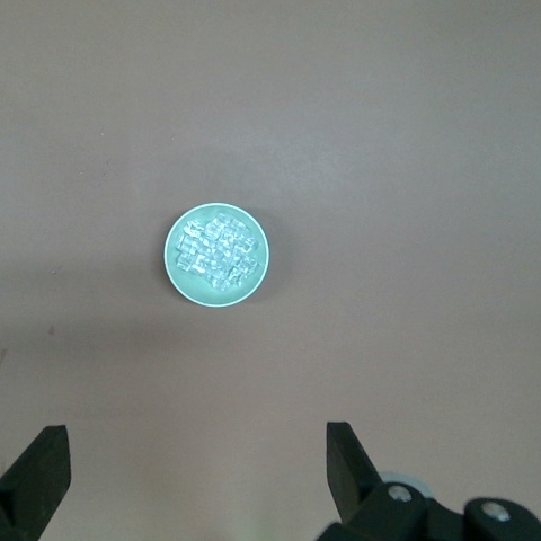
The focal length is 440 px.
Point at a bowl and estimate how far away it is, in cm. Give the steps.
Location: (176, 276)
Endpoints: (163, 255), (268, 255)
Size in the image = 268 − 163 = 105 px
Real size ≈ 13.7 cm
Depth = focal length × real size ÷ size in the image = 440 × 13.7 ÷ 105 = 57.4 cm
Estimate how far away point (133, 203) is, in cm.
59.9
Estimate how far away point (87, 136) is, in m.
0.58
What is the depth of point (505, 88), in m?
0.59
